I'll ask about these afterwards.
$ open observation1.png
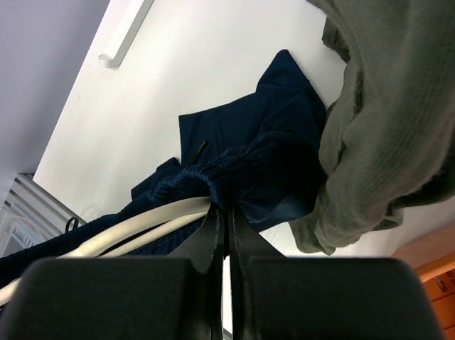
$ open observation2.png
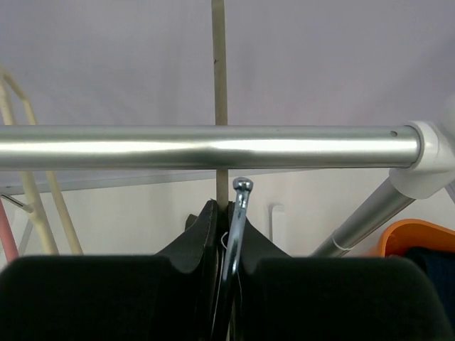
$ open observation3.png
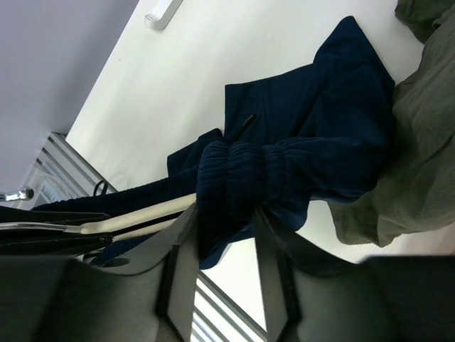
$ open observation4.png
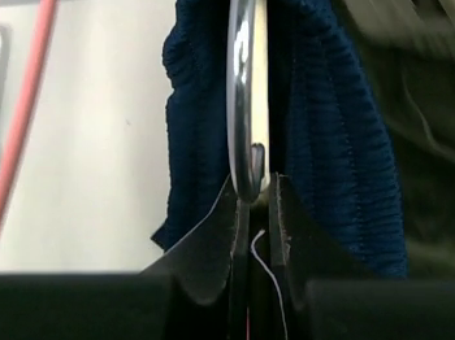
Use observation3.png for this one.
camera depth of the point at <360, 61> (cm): 37.5
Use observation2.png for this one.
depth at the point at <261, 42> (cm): 41.0
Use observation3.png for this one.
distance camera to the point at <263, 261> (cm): 11.7
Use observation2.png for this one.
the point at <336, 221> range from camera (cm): 63.6
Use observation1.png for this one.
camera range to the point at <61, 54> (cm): 57.3
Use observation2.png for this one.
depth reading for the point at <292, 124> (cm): 57.9
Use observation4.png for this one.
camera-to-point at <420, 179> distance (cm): 31.4
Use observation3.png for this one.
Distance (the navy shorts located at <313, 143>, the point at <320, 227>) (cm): 25.6
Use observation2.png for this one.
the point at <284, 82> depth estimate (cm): 48.3
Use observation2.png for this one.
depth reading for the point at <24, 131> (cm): 11.5
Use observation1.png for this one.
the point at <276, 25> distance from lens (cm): 44.4
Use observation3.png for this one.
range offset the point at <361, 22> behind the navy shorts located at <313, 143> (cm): 22.5
